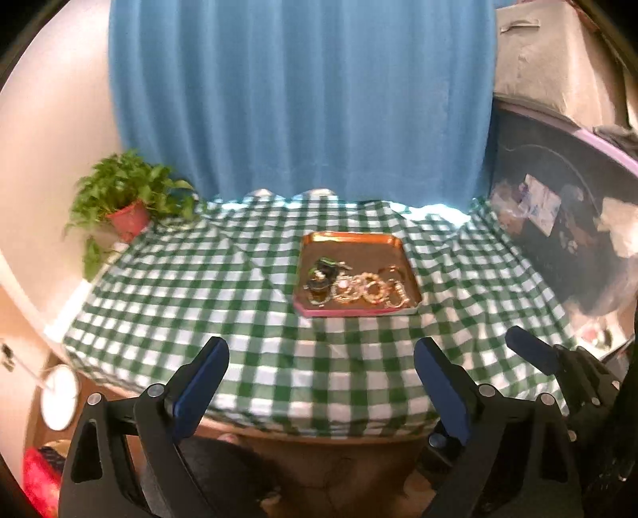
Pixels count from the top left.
### How far from the camera would you say the spot at pixel (144, 365) is?
I'd estimate 34.9 centimetres.

### please estimate depth for the spot at pixel (507, 224)
Approximately 59.8 centimetres.

### How far back from the lens is the spot at pixel (409, 206)?
Approximately 72.9 centimetres.

### The spot at pixel (377, 316): less than 30 centimetres from camera? (yes/no)
No.

### From the camera, how far is the spot at pixel (280, 107)?
57.1 centimetres or so.

### How far away does the spot at pixel (386, 183) sit from the point where this was shot?
About 69.8 centimetres.

### Compute the depth of the spot at pixel (270, 390) in camera coordinates.
Roughly 33.9 centimetres from the viewpoint.

